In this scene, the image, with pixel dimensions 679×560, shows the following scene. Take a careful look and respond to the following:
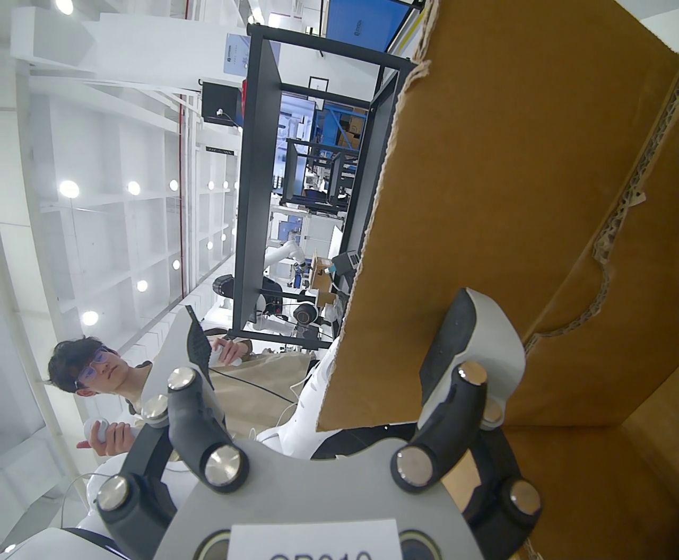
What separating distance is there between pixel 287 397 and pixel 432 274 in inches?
32.75

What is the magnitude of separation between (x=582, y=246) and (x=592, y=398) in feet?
0.417

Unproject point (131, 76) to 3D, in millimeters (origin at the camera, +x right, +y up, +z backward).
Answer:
(-2225, 2307, -2698)

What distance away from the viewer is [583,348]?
0.150m

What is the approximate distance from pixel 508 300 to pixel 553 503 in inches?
5.34

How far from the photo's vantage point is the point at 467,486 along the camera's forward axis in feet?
0.582

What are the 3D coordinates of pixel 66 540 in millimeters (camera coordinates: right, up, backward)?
(-346, -344, -294)

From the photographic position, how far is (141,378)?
890mm

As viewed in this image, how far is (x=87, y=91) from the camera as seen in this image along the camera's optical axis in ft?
9.933

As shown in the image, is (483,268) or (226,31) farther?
(226,31)

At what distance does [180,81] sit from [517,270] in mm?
3884

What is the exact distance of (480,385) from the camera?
6.9cm

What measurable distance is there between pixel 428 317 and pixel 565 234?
8.2cm

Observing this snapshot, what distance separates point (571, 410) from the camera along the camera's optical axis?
0.178 meters

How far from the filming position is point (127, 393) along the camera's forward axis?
2.843 feet

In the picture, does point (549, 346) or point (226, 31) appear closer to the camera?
point (549, 346)

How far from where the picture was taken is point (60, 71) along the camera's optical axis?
2587 mm

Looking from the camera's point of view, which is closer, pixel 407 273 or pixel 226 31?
pixel 407 273

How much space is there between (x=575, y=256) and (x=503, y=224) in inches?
1.94

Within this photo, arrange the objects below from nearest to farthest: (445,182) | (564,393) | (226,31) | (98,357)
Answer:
1. (445,182)
2. (564,393)
3. (98,357)
4. (226,31)

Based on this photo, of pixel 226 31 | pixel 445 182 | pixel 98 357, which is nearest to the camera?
pixel 445 182

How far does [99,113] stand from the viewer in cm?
334.5

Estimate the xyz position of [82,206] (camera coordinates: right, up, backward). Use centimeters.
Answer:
(-336.3, 101.5, -337.3)
